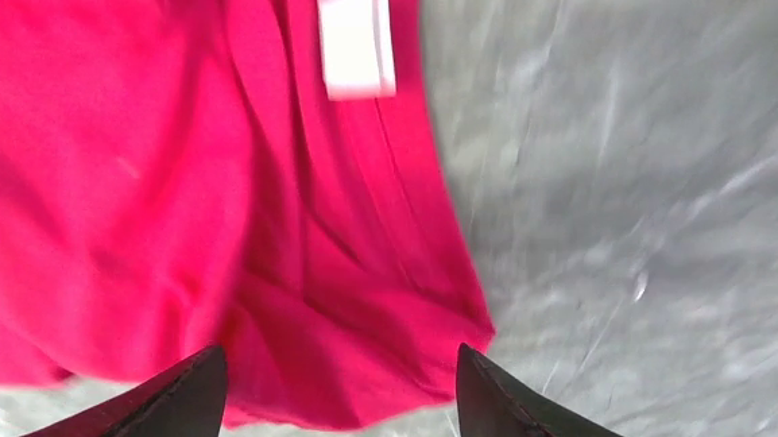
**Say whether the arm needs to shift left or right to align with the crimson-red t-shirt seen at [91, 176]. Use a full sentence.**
To reach the crimson-red t-shirt, the hand has to go left.

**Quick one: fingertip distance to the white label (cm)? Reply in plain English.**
Straight-line range from the fingertips to the white label: 8.9 centimetres.

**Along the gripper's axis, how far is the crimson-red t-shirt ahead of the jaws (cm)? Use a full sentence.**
To be level with the crimson-red t-shirt, the gripper must still advance 5.7 centimetres.

